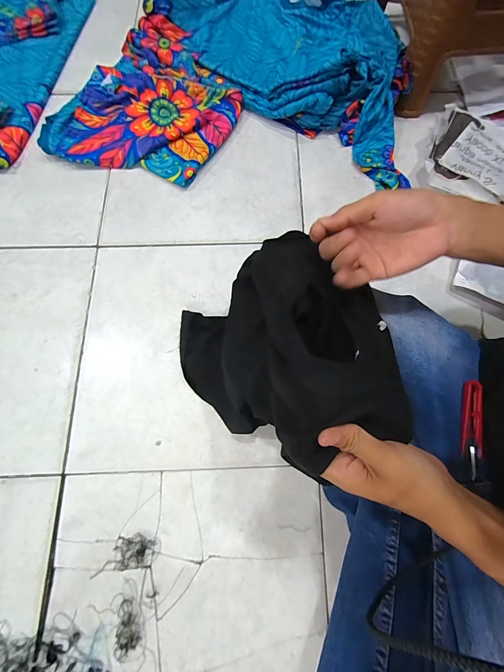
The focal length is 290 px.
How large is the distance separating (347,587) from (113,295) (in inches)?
21.61

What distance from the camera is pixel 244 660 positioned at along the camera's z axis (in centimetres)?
43.1

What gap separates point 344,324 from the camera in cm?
29.8

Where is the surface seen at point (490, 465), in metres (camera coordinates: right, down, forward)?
(0.270, 0.143, 0.310)

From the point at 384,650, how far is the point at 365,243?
0.388 meters

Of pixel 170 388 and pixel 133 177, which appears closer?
pixel 170 388

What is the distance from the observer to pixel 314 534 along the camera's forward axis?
0.455m

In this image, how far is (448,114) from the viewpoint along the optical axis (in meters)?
0.568

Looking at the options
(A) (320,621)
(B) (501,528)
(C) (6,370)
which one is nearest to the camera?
(B) (501,528)

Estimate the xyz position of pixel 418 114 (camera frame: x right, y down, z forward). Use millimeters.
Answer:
(378, -502, 602)

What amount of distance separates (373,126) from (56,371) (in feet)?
2.514

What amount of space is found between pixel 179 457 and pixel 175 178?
1.710 ft

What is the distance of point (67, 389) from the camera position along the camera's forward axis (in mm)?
536

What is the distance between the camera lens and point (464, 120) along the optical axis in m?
0.555

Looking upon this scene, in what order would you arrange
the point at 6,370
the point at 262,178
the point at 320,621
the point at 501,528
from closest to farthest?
the point at 501,528 → the point at 320,621 → the point at 6,370 → the point at 262,178

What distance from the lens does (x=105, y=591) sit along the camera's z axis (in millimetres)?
466

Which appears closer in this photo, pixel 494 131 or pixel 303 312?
pixel 303 312

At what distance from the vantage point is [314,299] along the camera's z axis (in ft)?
1.015

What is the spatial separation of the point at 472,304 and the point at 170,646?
719 millimetres

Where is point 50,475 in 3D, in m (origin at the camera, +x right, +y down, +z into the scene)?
(-0.304, 0.212, 0.502)

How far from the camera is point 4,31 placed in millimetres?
716

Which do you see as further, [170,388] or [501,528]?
[170,388]

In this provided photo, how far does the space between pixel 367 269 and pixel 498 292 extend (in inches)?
14.63
